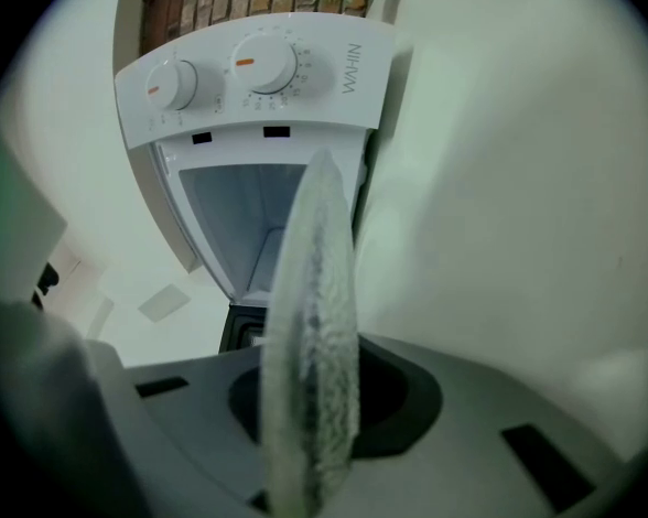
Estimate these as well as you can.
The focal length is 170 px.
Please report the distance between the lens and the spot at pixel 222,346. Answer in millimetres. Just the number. 312
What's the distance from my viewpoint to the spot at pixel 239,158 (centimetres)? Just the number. 14.5
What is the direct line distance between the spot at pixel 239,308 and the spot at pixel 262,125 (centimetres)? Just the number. 34.7
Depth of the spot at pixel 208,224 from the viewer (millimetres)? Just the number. 236
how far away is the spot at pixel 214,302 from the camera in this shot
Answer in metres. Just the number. 0.699
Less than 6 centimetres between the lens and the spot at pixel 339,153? No.
